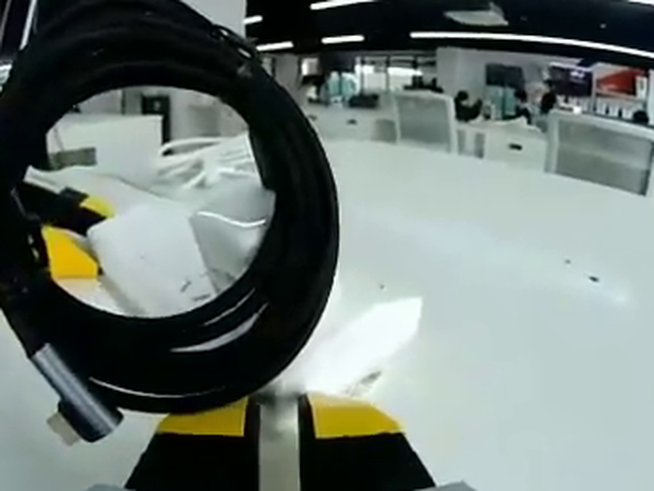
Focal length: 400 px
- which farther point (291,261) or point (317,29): point (317,29)
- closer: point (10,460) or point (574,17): point (10,460)
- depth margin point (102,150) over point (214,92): 1.679 meters
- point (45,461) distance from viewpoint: 0.094 meters
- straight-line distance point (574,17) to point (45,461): 5.553 meters
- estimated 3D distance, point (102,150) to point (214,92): 2.072 meters
